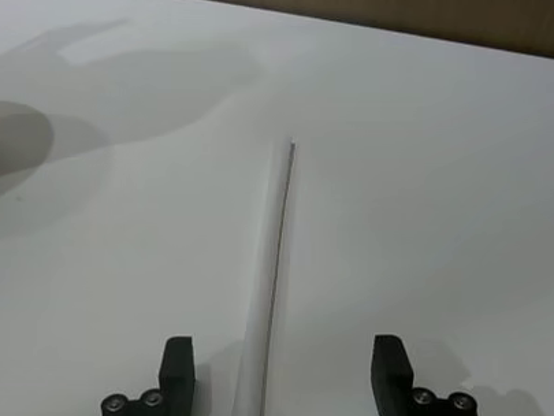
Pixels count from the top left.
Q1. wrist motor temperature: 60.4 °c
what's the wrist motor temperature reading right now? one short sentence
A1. the wrist motor is at 60.4 °c.

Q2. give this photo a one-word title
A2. tube

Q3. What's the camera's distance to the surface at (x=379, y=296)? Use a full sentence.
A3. From where the picture was taken, the surface at (x=379, y=296) is about 20.5 cm away.

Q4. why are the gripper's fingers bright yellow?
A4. they aren't yellow, the gripper's fingers are black.

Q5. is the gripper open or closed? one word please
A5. open

